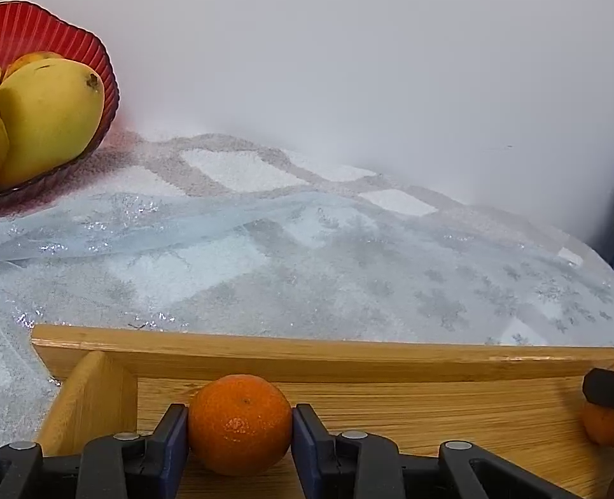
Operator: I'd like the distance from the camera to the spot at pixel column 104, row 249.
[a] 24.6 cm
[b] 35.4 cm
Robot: a
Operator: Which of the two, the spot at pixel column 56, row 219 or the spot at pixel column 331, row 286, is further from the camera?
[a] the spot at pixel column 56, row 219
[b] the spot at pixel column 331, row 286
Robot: b
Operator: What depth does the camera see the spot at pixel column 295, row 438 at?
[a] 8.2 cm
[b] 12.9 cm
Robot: b
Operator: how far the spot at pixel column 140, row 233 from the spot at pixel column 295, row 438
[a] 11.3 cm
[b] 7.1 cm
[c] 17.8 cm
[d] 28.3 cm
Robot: c
